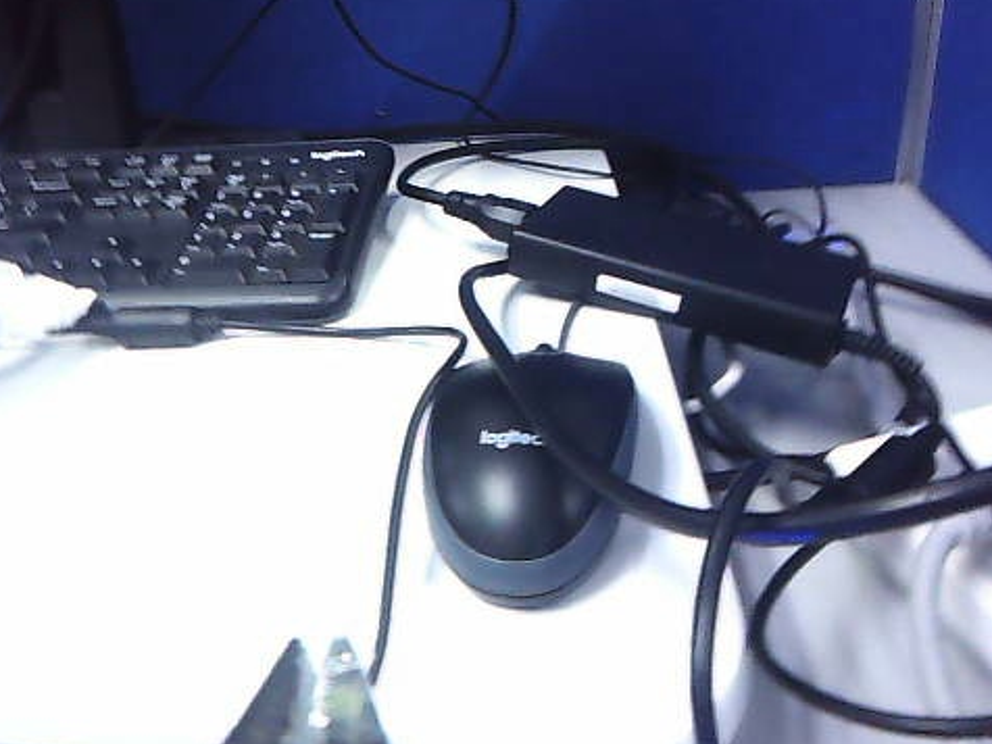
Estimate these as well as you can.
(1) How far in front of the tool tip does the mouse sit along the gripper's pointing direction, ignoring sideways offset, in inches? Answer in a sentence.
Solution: The mouse lies ahead of the gripper tips, along the gripper axis, by 5.1 inches.
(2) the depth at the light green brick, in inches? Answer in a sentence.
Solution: I can't answer that: there isn't a light green brick in the photo.
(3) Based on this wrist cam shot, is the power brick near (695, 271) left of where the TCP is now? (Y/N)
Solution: N.
